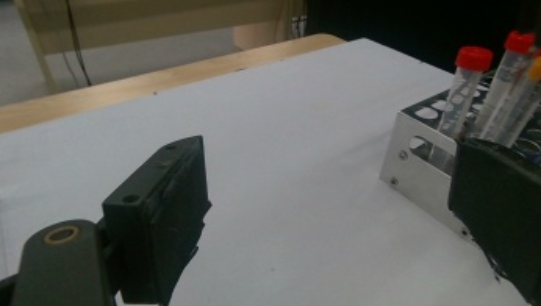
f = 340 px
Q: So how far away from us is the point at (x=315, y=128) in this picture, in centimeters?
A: Estimated at 37.7 cm.
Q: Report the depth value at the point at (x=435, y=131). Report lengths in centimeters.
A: Around 24.9 cm.
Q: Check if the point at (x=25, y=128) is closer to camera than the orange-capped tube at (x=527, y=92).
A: No
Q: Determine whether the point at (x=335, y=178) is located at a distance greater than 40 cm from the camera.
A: No
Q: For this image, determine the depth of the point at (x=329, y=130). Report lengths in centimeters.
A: Roughly 37.6 cm from the viewpoint.
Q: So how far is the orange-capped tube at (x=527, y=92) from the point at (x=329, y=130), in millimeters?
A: Best guess: 189 mm.
